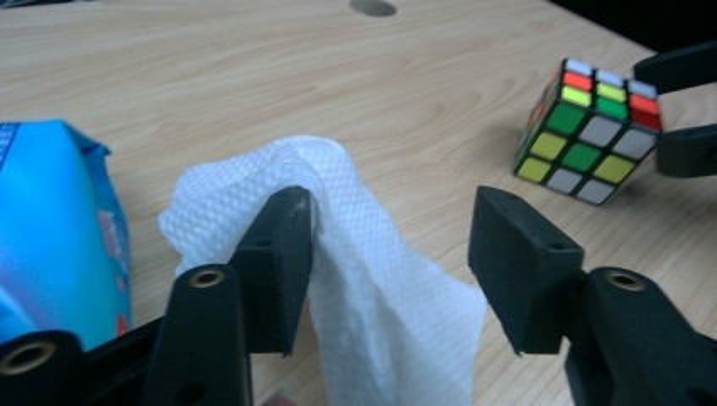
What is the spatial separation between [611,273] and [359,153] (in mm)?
172

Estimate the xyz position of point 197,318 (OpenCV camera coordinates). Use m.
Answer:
(-0.026, 0.019, 0.059)

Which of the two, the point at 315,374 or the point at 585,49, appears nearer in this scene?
the point at 315,374

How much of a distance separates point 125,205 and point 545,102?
0.238m

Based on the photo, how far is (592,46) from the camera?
0.397 m

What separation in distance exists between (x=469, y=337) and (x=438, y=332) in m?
0.015

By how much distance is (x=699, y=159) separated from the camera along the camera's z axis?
0.166 meters

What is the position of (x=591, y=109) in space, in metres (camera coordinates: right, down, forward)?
(0.120, -0.049, 0.189)

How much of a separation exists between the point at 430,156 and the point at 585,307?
174 millimetres

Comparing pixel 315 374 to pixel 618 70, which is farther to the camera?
pixel 618 70

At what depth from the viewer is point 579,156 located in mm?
207

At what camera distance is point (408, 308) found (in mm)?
150

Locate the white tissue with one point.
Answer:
[354, 254]

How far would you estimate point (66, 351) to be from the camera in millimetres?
55

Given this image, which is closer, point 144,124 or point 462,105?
point 144,124

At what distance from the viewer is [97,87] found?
23.5 cm

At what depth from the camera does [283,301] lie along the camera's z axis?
7.4 centimetres

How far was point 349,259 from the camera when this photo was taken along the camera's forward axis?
0.388 feet
